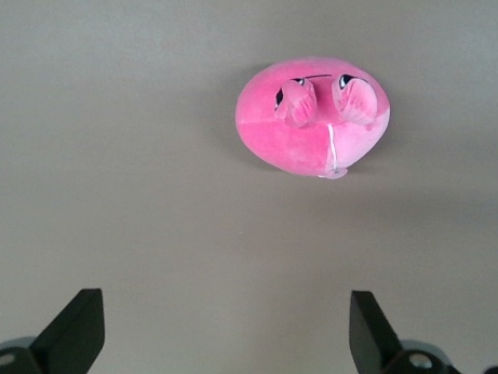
<question>Measure the sideways offset of the toy from the jaws.</question>
<answer>right by 70 mm</answer>
<question>Give the along-axis distance from the fingertip plane to the toy.</question>
<answer>285 mm</answer>
<question>In the gripper's own coordinates, how far up or down is the toy from its approach axis?</question>
<answer>up by 83 mm</answer>
